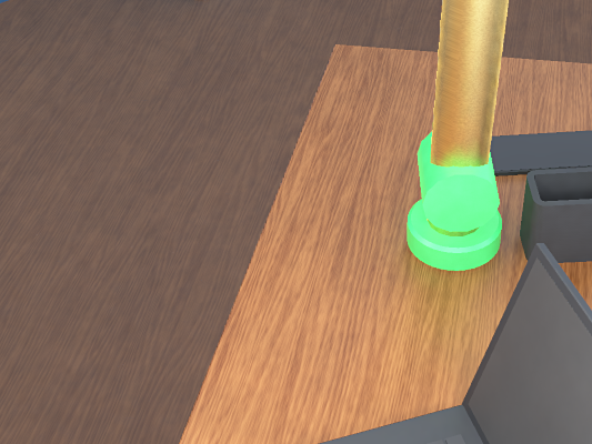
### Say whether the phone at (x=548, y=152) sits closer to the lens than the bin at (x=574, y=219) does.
No

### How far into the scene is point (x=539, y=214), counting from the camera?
Approx. 109.7 cm

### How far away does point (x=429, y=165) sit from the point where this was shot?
Approx. 109.7 cm

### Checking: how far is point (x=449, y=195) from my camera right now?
Approx. 107.7 cm

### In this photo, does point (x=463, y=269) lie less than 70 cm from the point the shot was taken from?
No

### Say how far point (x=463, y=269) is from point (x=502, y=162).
Approx. 19.6 cm

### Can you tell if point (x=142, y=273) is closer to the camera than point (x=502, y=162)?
No

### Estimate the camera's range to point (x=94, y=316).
Approx. 239.7 cm

